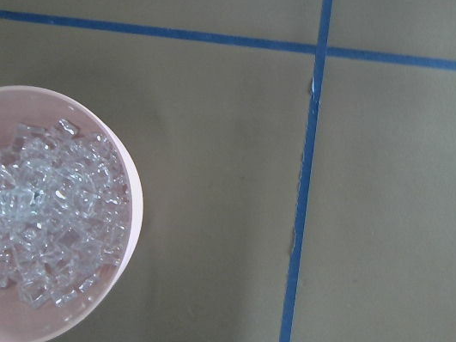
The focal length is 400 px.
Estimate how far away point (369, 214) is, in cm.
38.7
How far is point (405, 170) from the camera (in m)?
0.390
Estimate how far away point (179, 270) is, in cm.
38.9
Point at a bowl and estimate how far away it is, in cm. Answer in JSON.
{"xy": [33, 106], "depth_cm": 34.5}
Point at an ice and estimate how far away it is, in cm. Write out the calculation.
Location: (63, 183)
Edge pixels: (64, 119), (64, 304)
Size in pixels = 304 - 119 = 185 px
Real size ≈ 16.4 cm
Distance from the camera = focal length · real size / size in pixels = 400 · 16.4 / 185 = 35.5 cm
